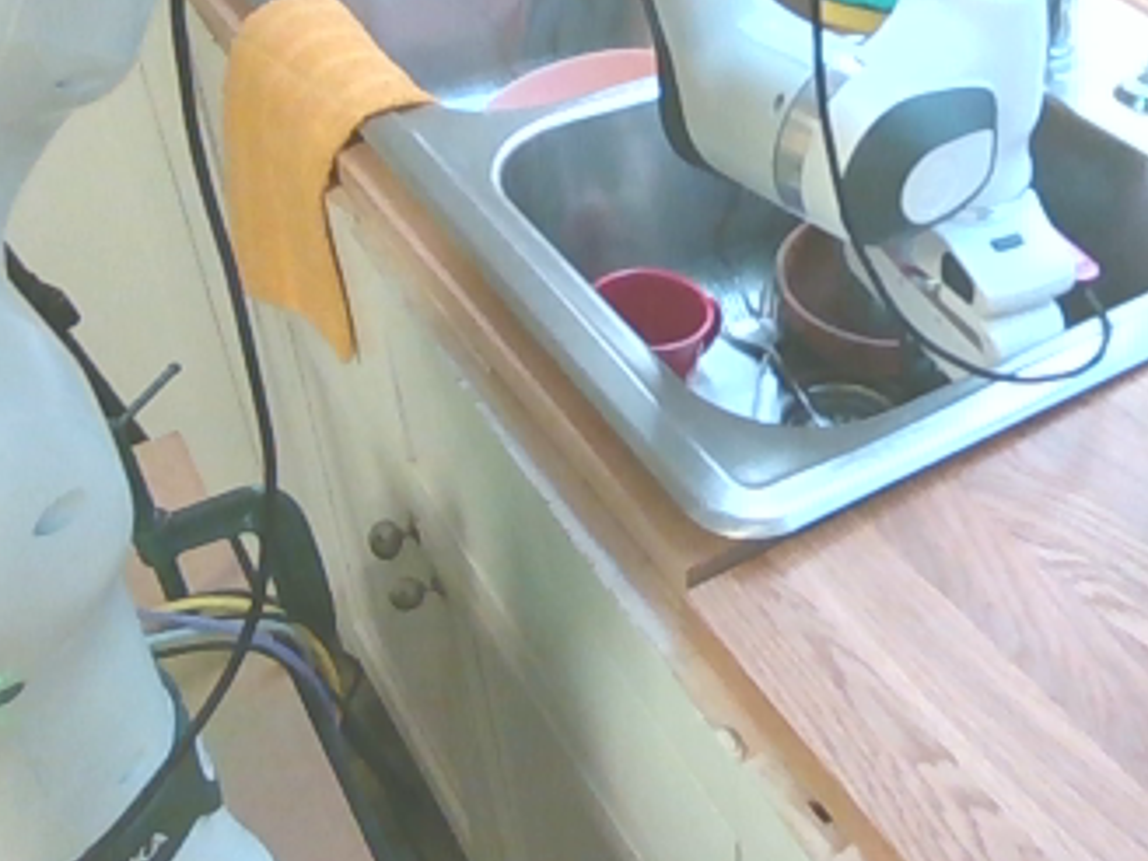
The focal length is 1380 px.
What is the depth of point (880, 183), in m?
0.672
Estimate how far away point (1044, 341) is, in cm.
77.4
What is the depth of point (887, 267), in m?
0.884
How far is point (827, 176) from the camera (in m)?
0.680
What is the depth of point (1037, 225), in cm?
78.4
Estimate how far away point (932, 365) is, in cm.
87.4
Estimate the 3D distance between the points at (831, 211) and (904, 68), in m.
0.080
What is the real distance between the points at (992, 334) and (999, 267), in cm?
3.7
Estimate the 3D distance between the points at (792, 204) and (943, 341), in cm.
17.0
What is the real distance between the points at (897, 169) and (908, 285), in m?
0.200
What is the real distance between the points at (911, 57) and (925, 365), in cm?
26.4
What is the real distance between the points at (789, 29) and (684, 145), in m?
0.085
